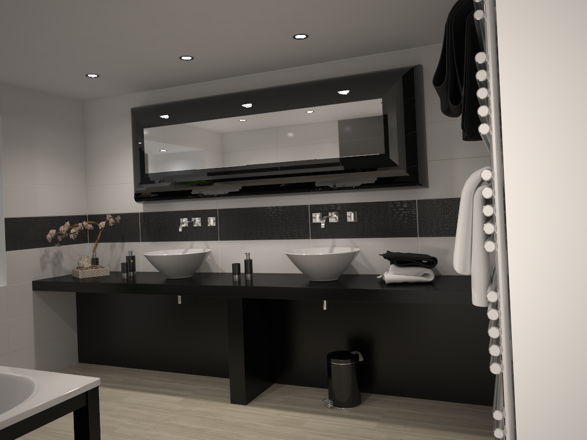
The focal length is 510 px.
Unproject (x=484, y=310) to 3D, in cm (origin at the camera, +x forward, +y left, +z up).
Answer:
(341, -128, -72)

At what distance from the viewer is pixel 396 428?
123 inches

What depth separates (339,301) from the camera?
150 inches

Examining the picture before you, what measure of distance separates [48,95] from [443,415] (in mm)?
4222

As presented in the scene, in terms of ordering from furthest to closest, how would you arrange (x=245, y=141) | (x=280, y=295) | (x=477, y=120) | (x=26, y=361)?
(x=26, y=361) → (x=245, y=141) → (x=280, y=295) → (x=477, y=120)

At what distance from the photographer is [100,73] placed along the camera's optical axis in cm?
407

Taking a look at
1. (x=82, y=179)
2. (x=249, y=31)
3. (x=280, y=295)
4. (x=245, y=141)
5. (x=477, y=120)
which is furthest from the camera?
(x=82, y=179)

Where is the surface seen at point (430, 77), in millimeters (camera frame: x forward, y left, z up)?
(3716, -1000, 920)

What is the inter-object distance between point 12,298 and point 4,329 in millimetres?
248

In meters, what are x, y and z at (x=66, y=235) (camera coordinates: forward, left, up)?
(4.59, 2.05, -0.29)

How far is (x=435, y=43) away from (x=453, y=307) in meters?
1.88

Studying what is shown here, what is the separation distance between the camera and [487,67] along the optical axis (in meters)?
0.99

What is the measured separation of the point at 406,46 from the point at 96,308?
357 centimetres

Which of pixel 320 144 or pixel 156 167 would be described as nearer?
pixel 320 144

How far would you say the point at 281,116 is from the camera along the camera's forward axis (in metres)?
3.91

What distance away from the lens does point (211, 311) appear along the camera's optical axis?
4248 millimetres

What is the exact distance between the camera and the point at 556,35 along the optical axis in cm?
70

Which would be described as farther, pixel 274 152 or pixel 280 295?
pixel 274 152

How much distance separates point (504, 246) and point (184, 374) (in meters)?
3.88

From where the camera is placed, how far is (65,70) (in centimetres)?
395

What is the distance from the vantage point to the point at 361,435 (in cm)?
305

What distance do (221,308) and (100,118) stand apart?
7.39 ft
